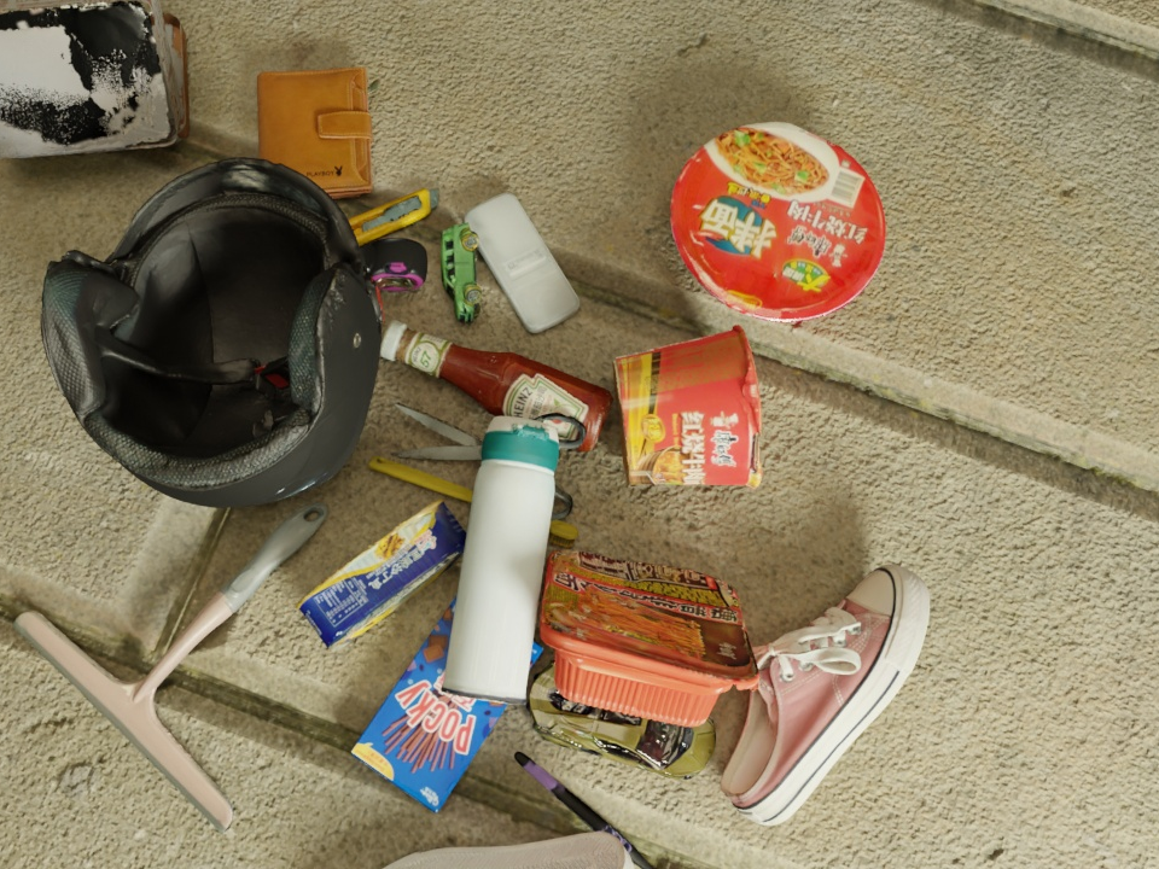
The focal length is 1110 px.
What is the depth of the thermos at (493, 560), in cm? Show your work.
Opposite edges: (526, 418), (482, 699)
Actual size parallel to the image plane ~ 22.6 cm
Apparent size = sqrt((526 - 482)**2 + (699 - 418)**2) = 284 px
Distance from the camera = focal length * actual size / apparent size = 1110 * 22.6 / 284 = 88.3 cm
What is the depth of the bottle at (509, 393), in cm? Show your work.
Opposite edges: (383, 336), (604, 424)
Actual size parallel to the image plane ~ 20.6 cm
Apparent size = sqrt((604 - 383)**2 + (424 - 336)**2) = 238 px
Distance from the camera = focal length * actual size / apparent size = 1110 * 20.6 / 238 = 96.1 cm
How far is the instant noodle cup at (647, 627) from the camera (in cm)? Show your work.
Opposite edges: (539, 638), (749, 638)
Actual size parallel to the image plane ~ 16.4 cm
Apparent size = 749 - 539 = 210 px
Distance from the camera = focal length * actual size / apparent size = 1110 * 16.4 / 210 = 86.7 cm
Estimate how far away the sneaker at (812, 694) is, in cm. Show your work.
Opposite edges: (917, 576), (727, 797)
Actual size parallel to the image plane ~ 23.2 cm
Apparent size = sqrt((917 - 727)**2 + (797 - 576)**2) = 291 px
Distance from the camera = focal length * actual size / apparent size = 1110 * 23.2 / 291 = 88.5 cm
